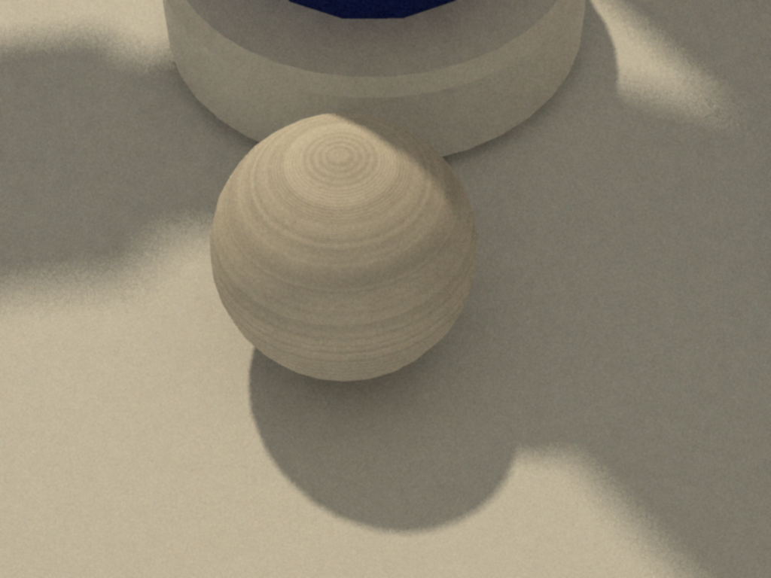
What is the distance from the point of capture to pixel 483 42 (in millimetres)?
436

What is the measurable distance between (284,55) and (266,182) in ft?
0.251

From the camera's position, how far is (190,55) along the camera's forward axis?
1.489 ft

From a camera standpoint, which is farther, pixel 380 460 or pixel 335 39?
pixel 335 39

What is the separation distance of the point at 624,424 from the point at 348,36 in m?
0.133

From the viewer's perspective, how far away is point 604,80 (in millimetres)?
476

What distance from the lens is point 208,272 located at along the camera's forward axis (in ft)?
1.414

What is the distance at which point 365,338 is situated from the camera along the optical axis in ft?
1.209

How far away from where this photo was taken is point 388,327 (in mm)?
368

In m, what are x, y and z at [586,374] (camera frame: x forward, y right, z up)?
(0.409, 0.052, -0.022)

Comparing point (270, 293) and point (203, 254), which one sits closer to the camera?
point (270, 293)

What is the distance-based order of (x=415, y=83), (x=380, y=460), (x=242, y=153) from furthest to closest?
(x=242, y=153) → (x=415, y=83) → (x=380, y=460)

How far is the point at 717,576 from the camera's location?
372 millimetres

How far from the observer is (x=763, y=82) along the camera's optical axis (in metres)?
0.475

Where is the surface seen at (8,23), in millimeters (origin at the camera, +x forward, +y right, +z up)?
(494, -119, 84)

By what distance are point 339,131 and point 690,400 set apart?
0.115 metres

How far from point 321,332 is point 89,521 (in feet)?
0.248
